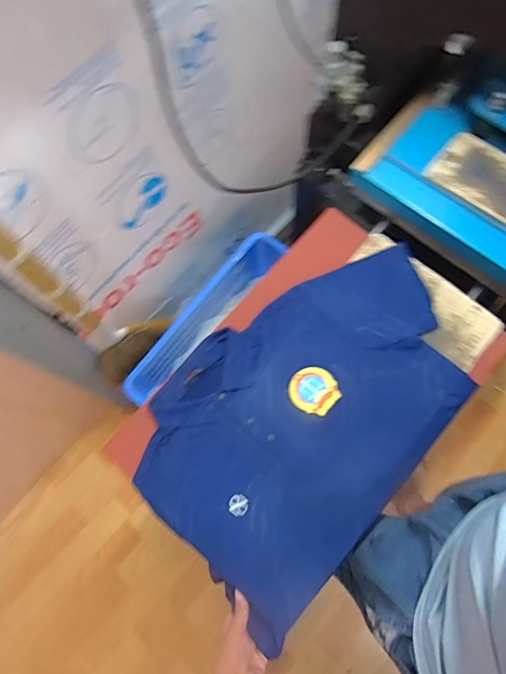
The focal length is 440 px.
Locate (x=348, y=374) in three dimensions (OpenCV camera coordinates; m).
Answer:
(0.160, 0.064, 0.742)

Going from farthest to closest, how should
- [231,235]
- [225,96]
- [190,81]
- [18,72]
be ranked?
[231,235] → [225,96] → [190,81] → [18,72]

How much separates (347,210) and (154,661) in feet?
4.62

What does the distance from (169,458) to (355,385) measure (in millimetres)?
328

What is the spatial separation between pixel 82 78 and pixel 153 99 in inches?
5.26

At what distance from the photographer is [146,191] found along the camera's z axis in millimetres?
931

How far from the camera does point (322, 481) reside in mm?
693

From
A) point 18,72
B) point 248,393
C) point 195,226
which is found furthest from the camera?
point 195,226

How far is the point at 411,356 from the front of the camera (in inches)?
29.28

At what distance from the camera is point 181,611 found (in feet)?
4.46

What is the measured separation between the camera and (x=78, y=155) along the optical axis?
0.74m

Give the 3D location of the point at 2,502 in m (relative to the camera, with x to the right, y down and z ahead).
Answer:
(-0.790, 0.521, 1.393)

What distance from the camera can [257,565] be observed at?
669 mm

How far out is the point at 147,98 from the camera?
75.7 centimetres

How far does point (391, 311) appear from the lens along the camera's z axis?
774 mm

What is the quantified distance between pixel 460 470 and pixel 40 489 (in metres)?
1.34

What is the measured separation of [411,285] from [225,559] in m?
0.55

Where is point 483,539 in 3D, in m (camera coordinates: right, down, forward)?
(0.233, 0.205, 0.444)

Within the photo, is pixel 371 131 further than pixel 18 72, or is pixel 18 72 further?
pixel 371 131

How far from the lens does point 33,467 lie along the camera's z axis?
4.597 feet

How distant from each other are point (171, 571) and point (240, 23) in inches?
57.43

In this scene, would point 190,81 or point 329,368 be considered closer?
point 329,368

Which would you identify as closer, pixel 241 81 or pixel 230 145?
pixel 241 81
